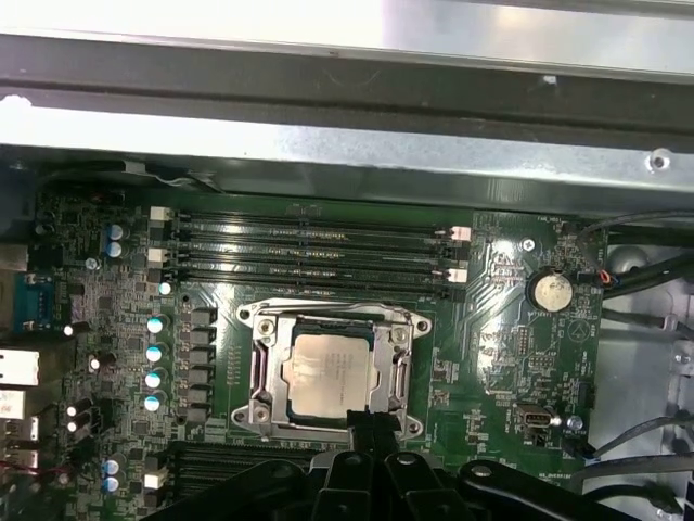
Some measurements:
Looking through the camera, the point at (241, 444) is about 233 mm away.
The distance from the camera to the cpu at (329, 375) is 224 mm.
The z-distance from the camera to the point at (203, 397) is 225 mm.
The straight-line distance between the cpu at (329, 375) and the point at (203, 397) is 68 mm.
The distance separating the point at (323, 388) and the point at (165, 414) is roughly 89 mm.
